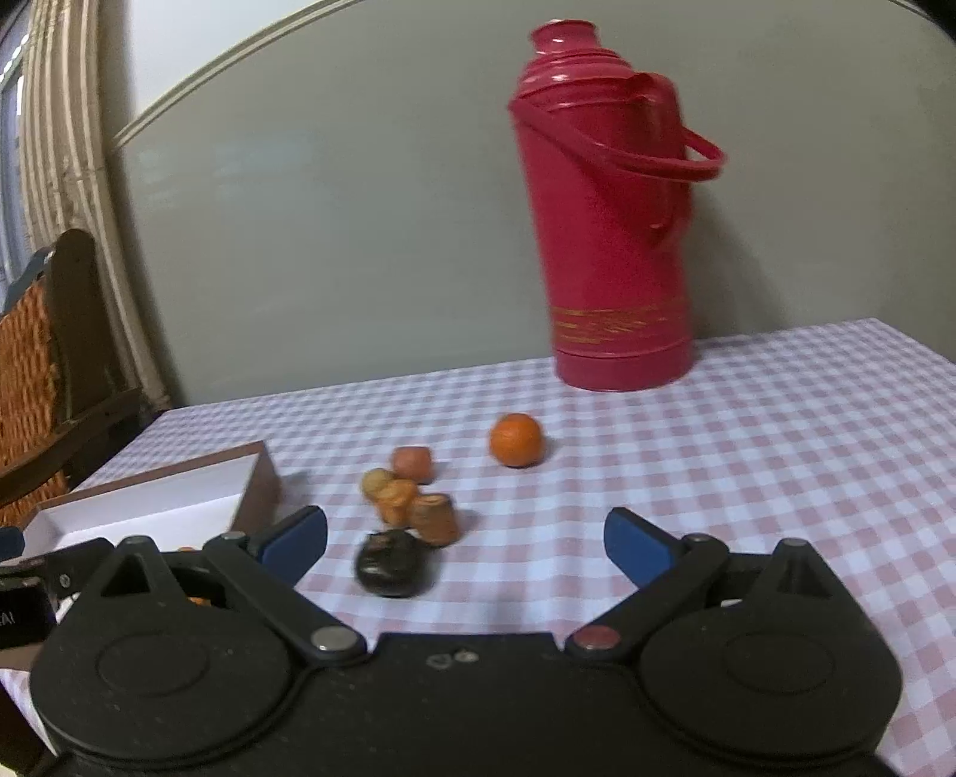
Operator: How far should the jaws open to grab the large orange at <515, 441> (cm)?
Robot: 4.0 centimeters.
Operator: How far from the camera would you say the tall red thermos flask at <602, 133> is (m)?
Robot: 0.311 meters.
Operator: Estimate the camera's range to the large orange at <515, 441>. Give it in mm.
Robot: 315 millimeters.
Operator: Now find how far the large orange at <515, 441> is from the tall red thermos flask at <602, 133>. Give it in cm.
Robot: 26.6 centimeters.
